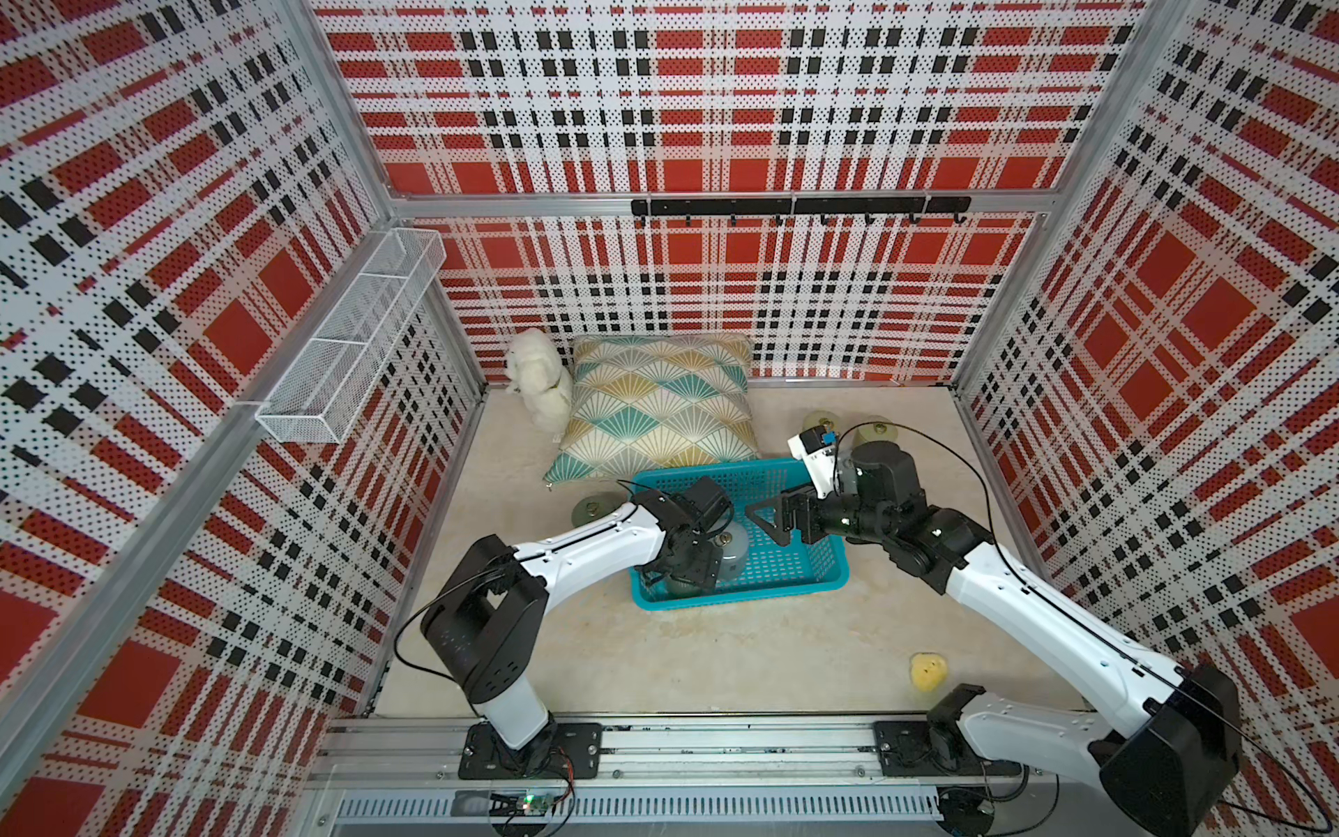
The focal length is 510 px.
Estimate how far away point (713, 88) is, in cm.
78.7
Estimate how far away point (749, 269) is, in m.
1.06
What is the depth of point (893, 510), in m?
0.57
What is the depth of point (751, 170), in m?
0.89
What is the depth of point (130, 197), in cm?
51.4
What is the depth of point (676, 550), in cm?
64.4
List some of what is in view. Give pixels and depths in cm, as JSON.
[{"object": "yellow sponge toy", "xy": [927, 669], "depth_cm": 80.1}]
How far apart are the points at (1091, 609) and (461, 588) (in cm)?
100.0
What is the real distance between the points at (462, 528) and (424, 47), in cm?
79.5
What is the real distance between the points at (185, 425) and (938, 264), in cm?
121.1
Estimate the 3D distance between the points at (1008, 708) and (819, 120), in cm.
87.7
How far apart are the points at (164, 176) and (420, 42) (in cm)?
39.0
